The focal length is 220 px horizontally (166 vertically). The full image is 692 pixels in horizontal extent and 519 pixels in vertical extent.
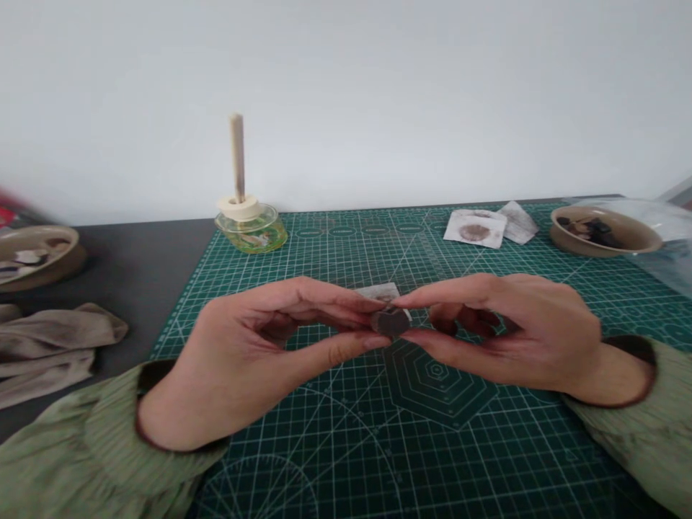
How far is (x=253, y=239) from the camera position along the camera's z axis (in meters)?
0.27

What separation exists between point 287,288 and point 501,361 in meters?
0.13

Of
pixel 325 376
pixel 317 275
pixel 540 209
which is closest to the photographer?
pixel 325 376

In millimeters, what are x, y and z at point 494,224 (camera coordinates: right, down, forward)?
(206, -65, 296)

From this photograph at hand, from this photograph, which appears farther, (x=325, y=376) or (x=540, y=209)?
(x=540, y=209)

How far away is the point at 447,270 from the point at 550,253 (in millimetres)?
150

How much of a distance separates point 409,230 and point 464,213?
0.09 meters

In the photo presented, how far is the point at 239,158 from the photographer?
0.653ft

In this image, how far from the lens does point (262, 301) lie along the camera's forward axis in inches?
4.97

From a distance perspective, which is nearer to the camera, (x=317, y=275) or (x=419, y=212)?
(x=317, y=275)

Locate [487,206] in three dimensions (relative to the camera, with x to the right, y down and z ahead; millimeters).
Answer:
(241, -121, 365)

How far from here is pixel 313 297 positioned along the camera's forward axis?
12.8cm

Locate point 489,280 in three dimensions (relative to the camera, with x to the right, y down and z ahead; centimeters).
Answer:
(6.8, 1.4, 10.1)

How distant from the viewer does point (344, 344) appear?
12.4cm

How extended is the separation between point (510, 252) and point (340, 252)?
226 millimetres

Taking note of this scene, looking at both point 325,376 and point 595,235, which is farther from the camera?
point 595,235

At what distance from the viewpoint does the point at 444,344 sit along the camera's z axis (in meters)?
0.12

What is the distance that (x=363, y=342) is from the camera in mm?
126

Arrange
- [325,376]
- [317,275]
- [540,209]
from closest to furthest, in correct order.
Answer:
1. [325,376]
2. [317,275]
3. [540,209]

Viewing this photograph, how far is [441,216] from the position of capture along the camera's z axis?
0.34m

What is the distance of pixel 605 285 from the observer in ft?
0.77

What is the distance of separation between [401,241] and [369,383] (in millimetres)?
216

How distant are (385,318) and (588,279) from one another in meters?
0.29
